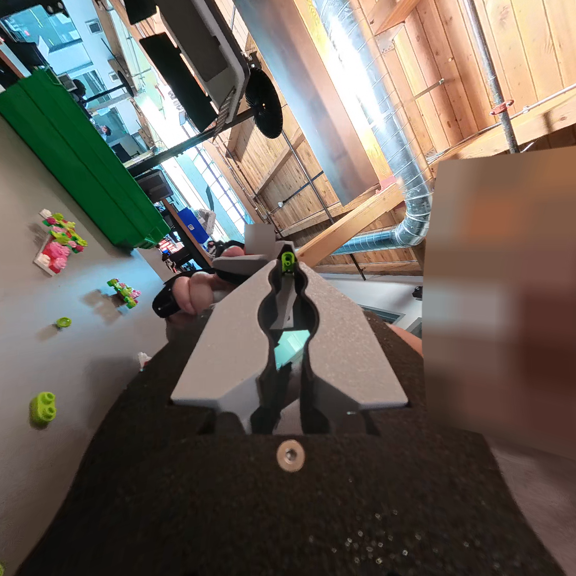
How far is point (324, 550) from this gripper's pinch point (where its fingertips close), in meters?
0.127

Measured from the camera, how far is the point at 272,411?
0.979 feet

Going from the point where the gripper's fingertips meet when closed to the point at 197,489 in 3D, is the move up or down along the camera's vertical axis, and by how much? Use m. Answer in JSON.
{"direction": "down", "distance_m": 0.053}

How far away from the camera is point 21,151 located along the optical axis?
351mm

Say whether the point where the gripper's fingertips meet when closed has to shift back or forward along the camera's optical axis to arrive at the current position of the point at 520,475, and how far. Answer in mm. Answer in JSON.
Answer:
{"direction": "forward", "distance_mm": 42}

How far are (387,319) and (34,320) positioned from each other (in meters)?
3.147

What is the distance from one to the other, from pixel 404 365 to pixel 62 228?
336 mm

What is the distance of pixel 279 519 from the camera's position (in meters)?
0.042

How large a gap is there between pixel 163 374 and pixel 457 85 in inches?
117.50

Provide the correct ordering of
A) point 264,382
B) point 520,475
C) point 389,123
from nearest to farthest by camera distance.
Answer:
point 264,382, point 520,475, point 389,123

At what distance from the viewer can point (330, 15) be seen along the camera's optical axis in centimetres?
167.1

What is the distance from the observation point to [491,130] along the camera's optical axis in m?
1.908

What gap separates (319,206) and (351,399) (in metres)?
5.027

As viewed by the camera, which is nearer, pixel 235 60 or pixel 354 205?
pixel 235 60

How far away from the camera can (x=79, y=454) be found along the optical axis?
117 mm

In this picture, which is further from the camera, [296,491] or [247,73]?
[247,73]

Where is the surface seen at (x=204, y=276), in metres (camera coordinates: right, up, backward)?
(-0.076, 0.011, -0.221)

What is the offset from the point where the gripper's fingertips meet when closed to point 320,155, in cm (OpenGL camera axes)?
(30.7, 124.3, -214.8)

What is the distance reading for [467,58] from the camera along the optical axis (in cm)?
188.4

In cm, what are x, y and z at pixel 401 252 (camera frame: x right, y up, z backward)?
(170.4, 53.4, -362.7)

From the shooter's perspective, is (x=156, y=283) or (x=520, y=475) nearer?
(x=520, y=475)

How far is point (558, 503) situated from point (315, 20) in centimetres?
304.6

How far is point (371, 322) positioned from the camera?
0.090m

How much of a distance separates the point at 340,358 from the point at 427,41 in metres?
3.038

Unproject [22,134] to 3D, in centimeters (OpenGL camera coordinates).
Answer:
(-42.8, 24.7, -38.9)

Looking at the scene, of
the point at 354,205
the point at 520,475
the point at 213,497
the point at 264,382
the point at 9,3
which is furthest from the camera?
the point at 354,205

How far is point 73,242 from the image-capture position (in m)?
0.245
